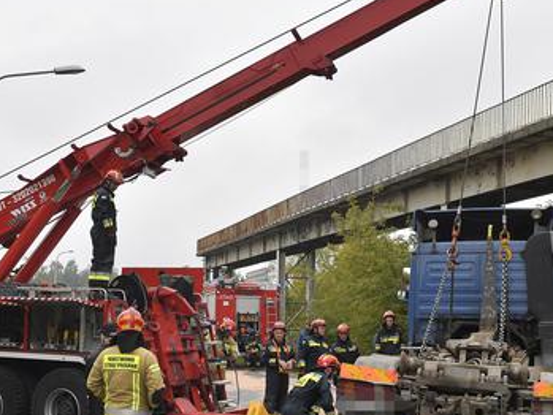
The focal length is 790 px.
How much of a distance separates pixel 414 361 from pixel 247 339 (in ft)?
71.2

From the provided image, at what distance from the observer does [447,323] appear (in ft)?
32.1

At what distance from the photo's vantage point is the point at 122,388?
242 inches

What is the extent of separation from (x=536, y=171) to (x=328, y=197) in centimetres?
1462

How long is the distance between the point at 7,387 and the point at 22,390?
0.21 meters

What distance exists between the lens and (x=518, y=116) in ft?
74.2

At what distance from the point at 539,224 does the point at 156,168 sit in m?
5.20

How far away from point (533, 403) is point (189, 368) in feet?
14.6

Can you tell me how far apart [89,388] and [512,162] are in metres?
18.7

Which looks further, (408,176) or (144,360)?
(408,176)

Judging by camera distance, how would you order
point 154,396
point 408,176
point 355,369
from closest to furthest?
1. point 154,396
2. point 355,369
3. point 408,176

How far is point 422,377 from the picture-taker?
729cm

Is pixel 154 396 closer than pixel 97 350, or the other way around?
pixel 154 396

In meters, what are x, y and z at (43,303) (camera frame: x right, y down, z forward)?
(-2.86, 1.18, 9.60)

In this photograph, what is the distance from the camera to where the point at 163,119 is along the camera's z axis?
35.8 ft

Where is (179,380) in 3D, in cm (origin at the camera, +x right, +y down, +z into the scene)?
(-118, 211, 955)

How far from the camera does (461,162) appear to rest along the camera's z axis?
25187mm

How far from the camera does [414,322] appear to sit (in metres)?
9.92

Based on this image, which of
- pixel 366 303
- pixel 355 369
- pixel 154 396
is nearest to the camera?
pixel 154 396

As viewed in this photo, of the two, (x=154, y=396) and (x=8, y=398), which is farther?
(x=8, y=398)

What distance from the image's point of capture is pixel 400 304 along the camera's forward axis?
23.2 metres

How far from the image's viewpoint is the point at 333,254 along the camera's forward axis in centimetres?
2836

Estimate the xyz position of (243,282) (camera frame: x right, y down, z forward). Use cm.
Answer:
(-142, 319, 3345)
